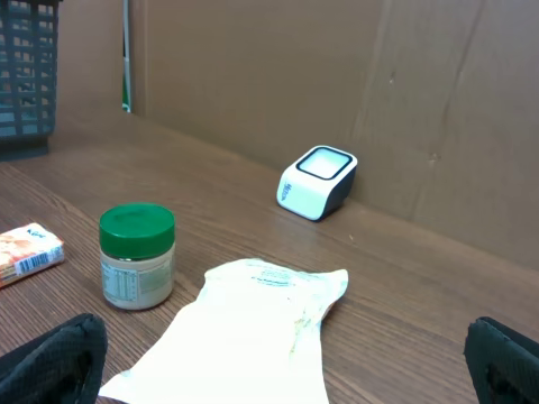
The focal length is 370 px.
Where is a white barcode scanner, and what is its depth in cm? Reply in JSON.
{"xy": [316, 180], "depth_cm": 57.0}
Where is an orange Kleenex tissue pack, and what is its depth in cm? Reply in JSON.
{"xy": [17, 253], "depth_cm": 35.7}
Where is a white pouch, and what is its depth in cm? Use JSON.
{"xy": [236, 354], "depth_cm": 28.9}
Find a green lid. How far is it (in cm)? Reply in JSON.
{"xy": [136, 223], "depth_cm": 32.8}
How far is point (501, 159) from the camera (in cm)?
53.7
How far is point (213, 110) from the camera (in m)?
0.855
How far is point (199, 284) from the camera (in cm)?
39.6
